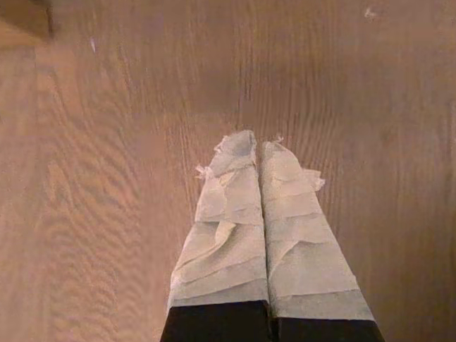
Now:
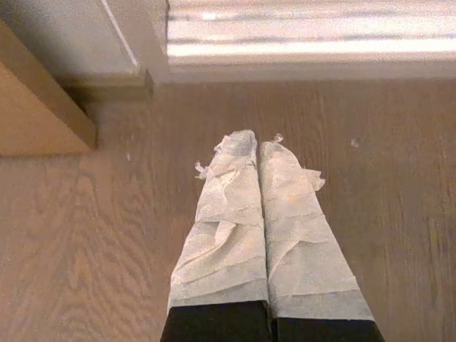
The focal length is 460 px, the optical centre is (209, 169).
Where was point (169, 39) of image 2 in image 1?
out of view
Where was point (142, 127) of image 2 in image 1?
[104, 4]
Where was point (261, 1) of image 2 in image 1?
out of view
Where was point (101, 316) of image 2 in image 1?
[87, 229]
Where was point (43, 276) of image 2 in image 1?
[16, 190]
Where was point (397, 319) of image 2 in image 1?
[405, 215]
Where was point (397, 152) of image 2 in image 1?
[422, 21]
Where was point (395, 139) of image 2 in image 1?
[421, 4]
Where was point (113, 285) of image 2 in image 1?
[95, 195]
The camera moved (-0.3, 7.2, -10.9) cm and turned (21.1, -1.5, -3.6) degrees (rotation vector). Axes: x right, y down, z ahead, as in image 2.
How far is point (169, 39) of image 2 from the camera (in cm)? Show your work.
In image 1: out of view, so can't triangulate
Estimated depth ≈ 68.8 cm
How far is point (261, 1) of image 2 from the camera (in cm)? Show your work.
In image 1: out of view, so can't triangulate
Estimated depth ≈ 68.7 cm
